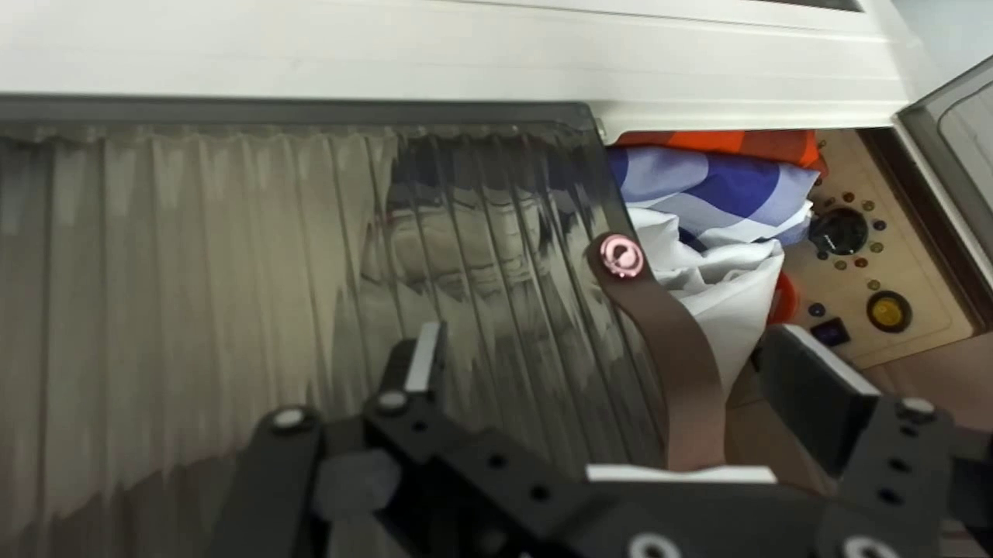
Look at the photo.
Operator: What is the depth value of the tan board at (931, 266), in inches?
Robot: Close to 11.1 in.
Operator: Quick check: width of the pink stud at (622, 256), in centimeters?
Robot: I'd put it at 1.5 cm.
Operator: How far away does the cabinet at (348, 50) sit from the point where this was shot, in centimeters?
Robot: It's 18.4 cm away.
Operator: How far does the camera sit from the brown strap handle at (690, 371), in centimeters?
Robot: It's roughly 16.9 cm from the lens.
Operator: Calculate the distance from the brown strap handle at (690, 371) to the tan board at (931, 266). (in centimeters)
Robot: Roughly 19.6 cm.
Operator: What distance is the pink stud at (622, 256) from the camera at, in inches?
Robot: That's 7.0 in.
